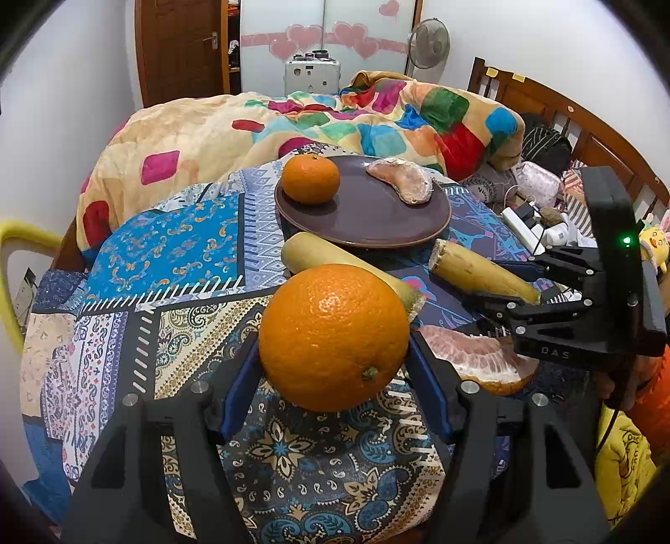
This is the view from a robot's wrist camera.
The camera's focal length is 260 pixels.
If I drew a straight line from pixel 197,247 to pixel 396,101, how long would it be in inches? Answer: 31.7 inches.
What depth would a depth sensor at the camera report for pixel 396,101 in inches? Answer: 28.1 inches.
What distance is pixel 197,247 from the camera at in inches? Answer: 9.1 inches.
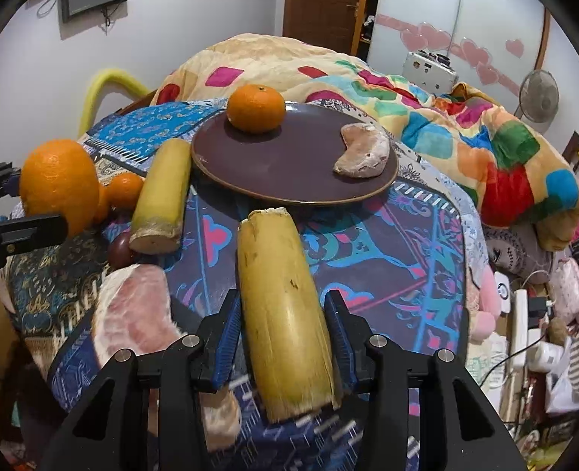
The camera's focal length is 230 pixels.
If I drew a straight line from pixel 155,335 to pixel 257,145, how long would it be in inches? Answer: 7.4 inches.
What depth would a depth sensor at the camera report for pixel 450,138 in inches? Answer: 15.2 inches.
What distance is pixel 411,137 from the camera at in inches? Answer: 15.8 inches.
